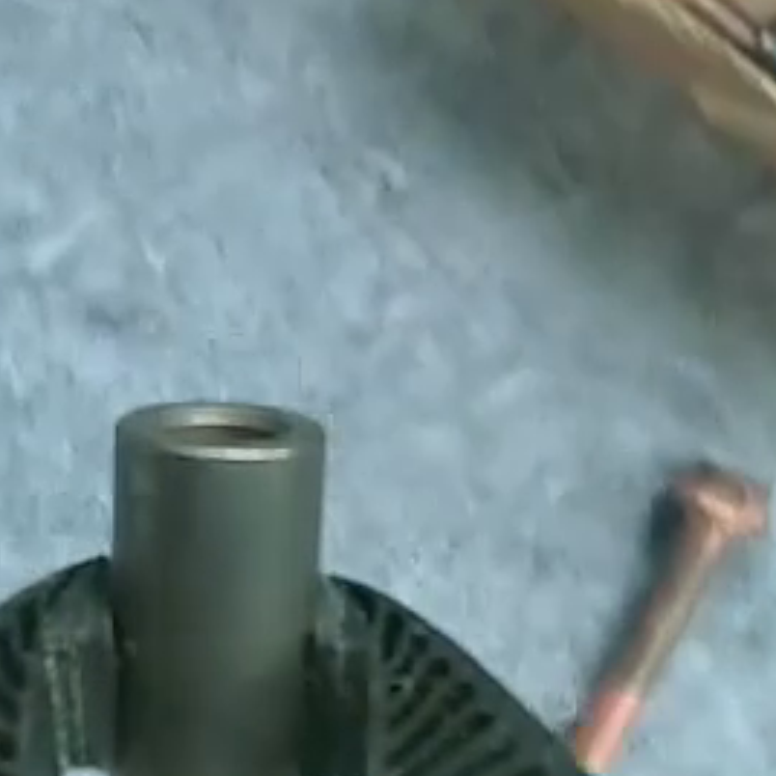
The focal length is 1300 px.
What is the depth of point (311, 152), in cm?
24.9
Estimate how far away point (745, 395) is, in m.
0.251
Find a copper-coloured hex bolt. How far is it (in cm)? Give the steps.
Position in the image: (719, 502)
Edge pixels: (582, 716), (739, 476)
Apparent size = √((739 − 582)² + (716 − 476)²) = 287 px
Real size ≈ 5.6 cm
Distance = focal length × real size / apparent size = 1300 × 5.6 / 287 = 25.4 cm
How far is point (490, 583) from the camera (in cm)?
25.6
